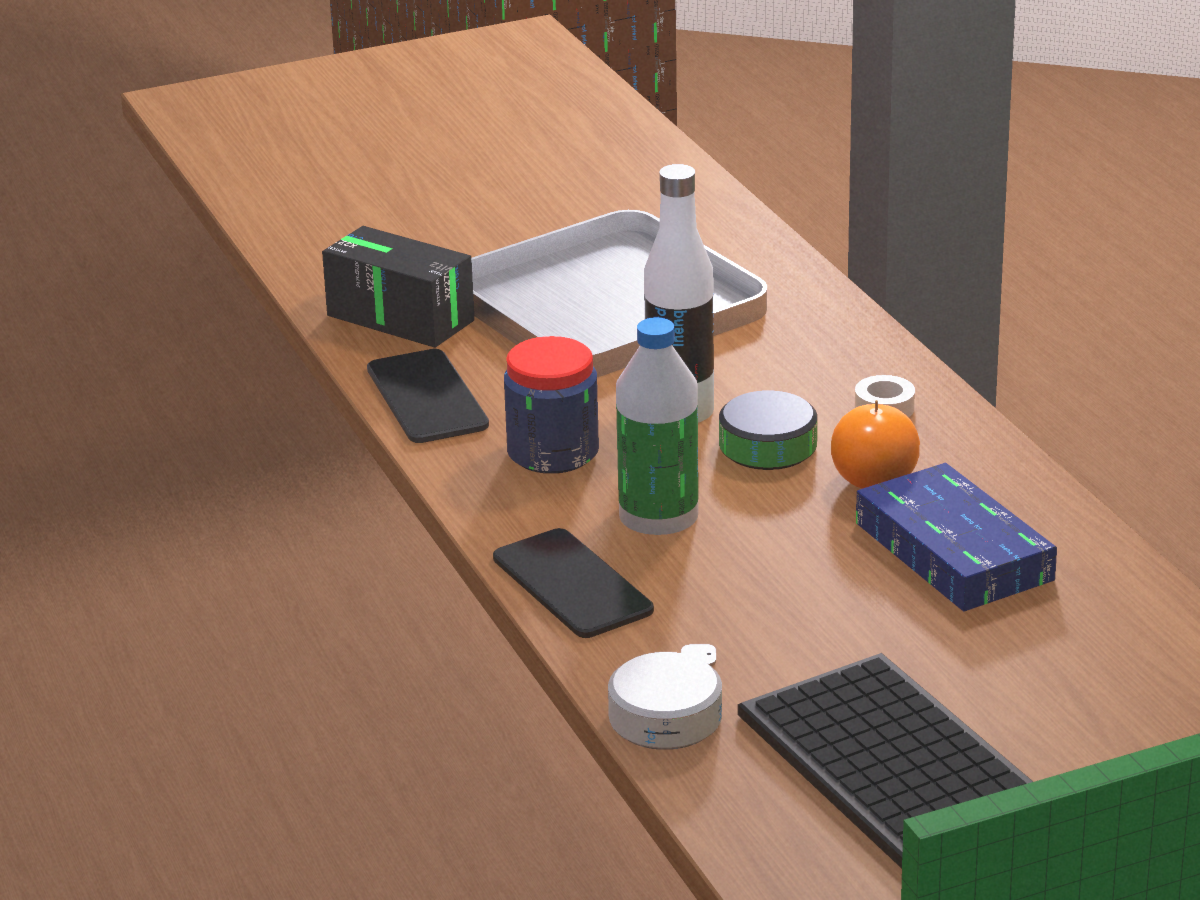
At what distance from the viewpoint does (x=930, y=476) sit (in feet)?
8.09

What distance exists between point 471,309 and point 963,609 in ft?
2.14

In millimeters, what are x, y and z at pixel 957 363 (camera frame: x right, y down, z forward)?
(479, -116, 3986)

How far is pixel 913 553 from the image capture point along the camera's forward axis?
2394mm

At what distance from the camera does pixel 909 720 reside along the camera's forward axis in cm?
219.5

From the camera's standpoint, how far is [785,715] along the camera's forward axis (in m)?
2.21

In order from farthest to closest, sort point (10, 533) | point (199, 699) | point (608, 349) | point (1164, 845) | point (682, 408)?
1. point (10, 533)
2. point (199, 699)
3. point (608, 349)
4. point (682, 408)
5. point (1164, 845)

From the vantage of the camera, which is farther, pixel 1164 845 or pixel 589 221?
pixel 589 221

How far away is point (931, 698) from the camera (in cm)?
222.4

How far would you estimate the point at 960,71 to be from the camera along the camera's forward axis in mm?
3768

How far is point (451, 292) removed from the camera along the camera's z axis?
2.75 meters

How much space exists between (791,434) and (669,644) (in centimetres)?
29.0

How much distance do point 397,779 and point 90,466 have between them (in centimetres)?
89.6

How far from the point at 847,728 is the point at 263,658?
5.619 feet

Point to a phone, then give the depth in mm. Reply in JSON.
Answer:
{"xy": [427, 395], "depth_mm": 2657}

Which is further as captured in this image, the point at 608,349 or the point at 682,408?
the point at 608,349

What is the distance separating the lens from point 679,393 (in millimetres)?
2403

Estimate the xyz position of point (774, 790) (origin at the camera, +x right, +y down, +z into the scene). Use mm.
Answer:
(126, 246, 2153)
